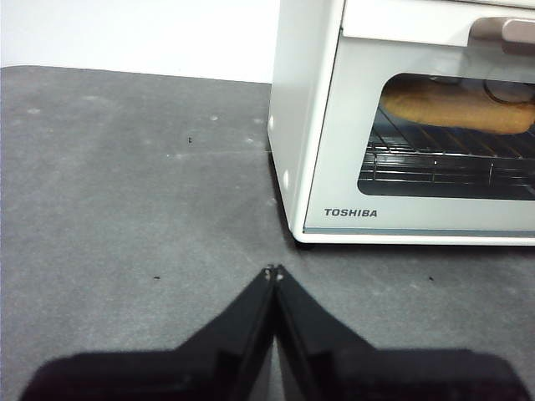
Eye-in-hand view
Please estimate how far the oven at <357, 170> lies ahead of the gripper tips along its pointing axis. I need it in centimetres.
14.7 cm
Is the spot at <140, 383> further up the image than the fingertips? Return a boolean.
False
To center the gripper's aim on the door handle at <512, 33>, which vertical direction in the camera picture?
Up
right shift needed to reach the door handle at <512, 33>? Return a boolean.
True
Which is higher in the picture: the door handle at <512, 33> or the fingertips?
The door handle at <512, 33>
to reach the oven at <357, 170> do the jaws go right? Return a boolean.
True
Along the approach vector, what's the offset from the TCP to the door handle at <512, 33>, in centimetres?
10.5 cm
